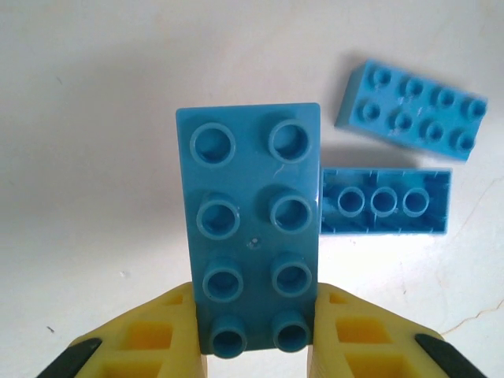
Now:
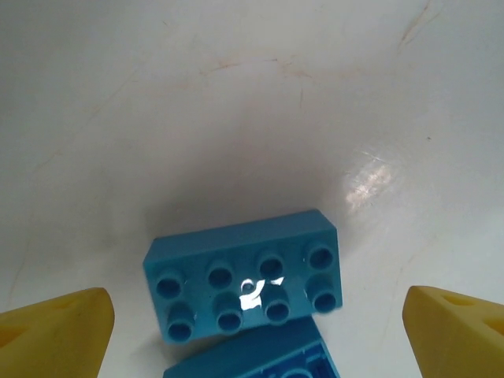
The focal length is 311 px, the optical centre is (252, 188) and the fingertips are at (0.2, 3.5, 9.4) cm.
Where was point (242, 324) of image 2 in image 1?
[409, 130]
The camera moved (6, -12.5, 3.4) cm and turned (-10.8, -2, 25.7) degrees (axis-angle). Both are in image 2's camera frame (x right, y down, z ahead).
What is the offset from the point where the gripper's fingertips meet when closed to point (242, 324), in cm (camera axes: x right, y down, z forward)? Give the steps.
Same point in image 1: (409, 130)
Lens distortion: small
With the camera's turn undone = (409, 130) rotated by (10.8, 2, -25.7) degrees = (377, -6)
Shift in y = -6 - 324 = -330 px
Pixels from centre = -6 - 188 = -194 px
Depth = (focal length · move down - pixels from centre · move ahead) / shift = (311 · (-12.5) - (-194) · 3.4) / (-330) = (-3887.5 - (-659.6)) / (-330) = -3227.9 / (-330) = 9.8 cm
Right of the camera = (x - centre x) · depth / focal length = (242 - 252) · 9.8 / 311 = -0.3 cm
Down from the camera = (y - centre y) · depth / focal length = (324 - 188) · 9.8 / 311 = 4.3 cm
Offset = (right, down, depth) - fingertips = (-0.3, 4.3, 9.8) - (0.2, 3.5, 9.4) = (-0.5, 0.8, 0.4) cm
Would the fingertips close on that exact spot? yes
